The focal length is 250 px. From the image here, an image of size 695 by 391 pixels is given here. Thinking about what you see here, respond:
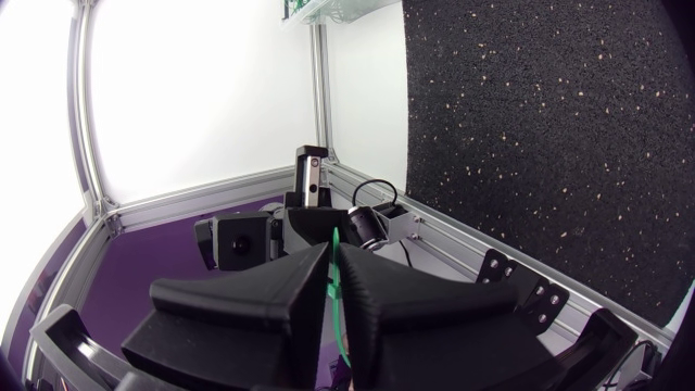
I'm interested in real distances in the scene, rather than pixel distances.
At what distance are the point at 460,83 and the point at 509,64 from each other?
0.092m

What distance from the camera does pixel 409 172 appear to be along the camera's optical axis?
0.481 metres

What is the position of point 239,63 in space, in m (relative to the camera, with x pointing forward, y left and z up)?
(0.611, 0.281, 0.344)

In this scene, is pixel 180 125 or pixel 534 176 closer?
pixel 534 176

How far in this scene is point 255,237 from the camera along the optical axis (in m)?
0.190

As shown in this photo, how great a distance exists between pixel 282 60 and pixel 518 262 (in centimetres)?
75.7

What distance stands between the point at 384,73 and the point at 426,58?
0.131 metres

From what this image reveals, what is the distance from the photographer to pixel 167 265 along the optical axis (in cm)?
189.0

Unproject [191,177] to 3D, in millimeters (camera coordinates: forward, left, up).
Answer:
(636, 427, 17)

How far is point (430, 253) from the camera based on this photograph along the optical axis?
0.443 metres

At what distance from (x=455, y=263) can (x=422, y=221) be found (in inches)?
4.14

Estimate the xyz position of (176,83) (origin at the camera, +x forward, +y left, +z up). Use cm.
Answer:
(53.9, 44.7, 27.8)

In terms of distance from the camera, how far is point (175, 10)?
0.457 meters

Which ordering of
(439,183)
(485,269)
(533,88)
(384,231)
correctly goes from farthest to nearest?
(384,231)
(439,183)
(485,269)
(533,88)

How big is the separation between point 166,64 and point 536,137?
32.48 inches

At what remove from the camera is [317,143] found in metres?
0.798

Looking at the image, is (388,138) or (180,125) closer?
(388,138)

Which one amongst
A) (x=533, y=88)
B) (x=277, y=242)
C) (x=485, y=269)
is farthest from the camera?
(x=485, y=269)

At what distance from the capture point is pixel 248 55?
61.6 centimetres

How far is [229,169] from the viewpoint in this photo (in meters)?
0.688

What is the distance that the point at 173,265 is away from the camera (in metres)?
1.917

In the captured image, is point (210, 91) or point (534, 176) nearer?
point (534, 176)

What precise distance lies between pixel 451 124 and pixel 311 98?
1.632 feet
